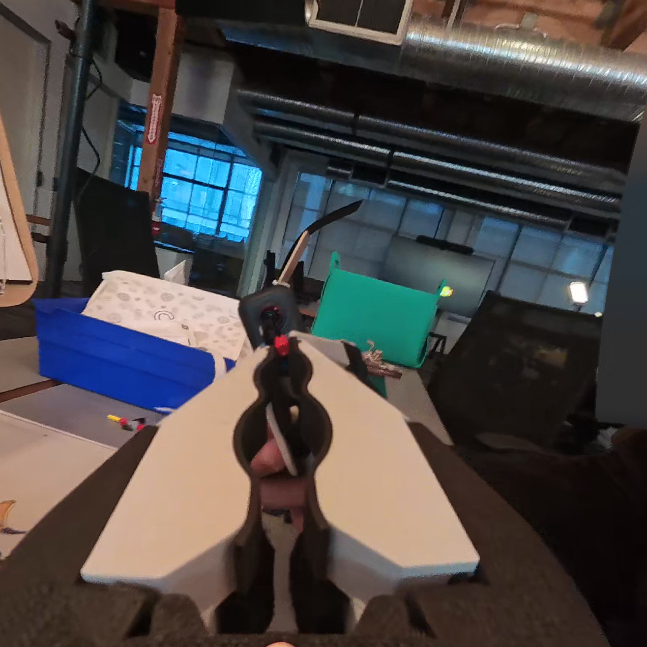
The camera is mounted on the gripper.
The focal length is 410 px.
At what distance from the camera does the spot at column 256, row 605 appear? 0.245 m.
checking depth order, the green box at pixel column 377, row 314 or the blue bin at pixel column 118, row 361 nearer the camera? The blue bin.
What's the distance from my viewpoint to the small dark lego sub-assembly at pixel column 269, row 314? 0.316 m.
